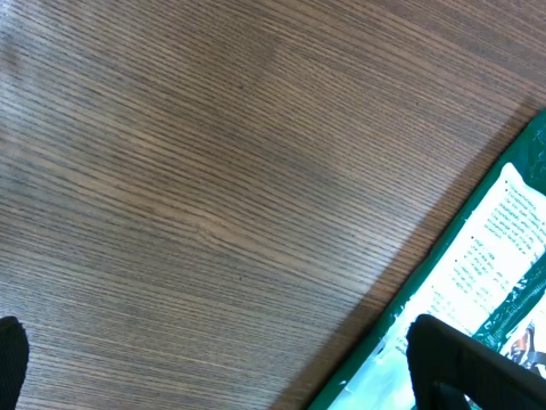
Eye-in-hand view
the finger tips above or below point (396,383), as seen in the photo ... Above.
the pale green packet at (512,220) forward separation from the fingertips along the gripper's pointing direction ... 11cm.
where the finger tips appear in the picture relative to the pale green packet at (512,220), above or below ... Below.
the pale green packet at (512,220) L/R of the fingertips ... Right.
